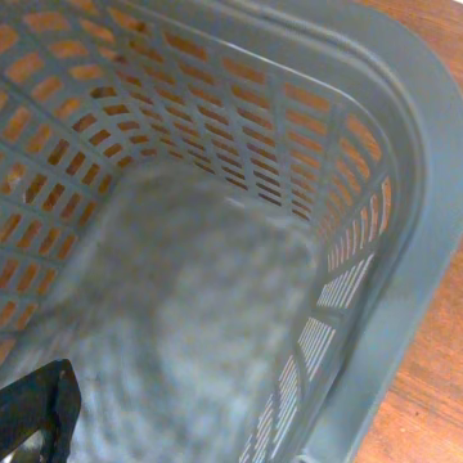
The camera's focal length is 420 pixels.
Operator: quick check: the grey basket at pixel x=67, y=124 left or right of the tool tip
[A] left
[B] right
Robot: A
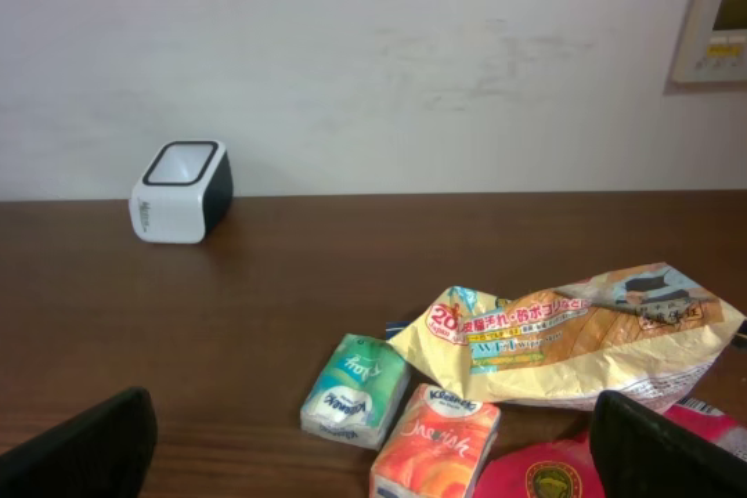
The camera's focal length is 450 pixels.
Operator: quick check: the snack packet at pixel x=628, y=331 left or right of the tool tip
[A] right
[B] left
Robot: A
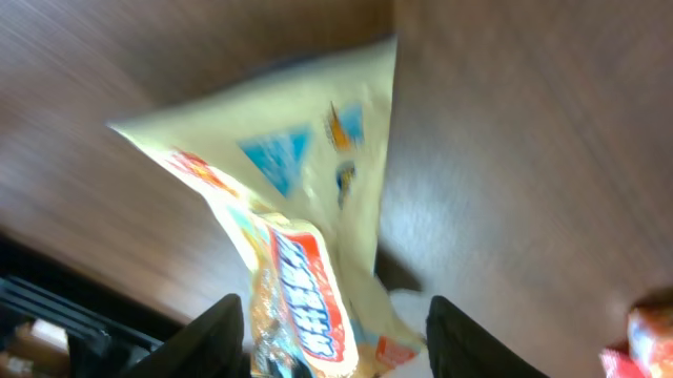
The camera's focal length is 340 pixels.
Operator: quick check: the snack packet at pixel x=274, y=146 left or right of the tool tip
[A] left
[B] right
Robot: A
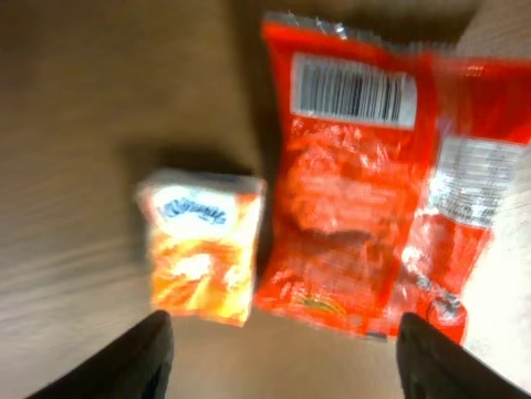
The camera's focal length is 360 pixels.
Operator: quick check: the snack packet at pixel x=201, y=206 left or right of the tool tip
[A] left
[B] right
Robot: A
